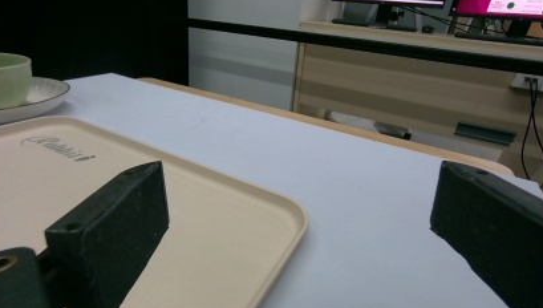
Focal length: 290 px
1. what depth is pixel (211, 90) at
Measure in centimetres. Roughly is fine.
Around 177 centimetres.
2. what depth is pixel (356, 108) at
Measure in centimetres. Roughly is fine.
Around 141 centimetres.
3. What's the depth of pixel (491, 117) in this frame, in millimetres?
Around 1133 millimetres.
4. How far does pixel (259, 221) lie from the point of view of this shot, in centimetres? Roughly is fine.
Around 24 centimetres.
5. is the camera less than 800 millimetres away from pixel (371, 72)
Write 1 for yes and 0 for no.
0
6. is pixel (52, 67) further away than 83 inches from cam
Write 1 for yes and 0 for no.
0
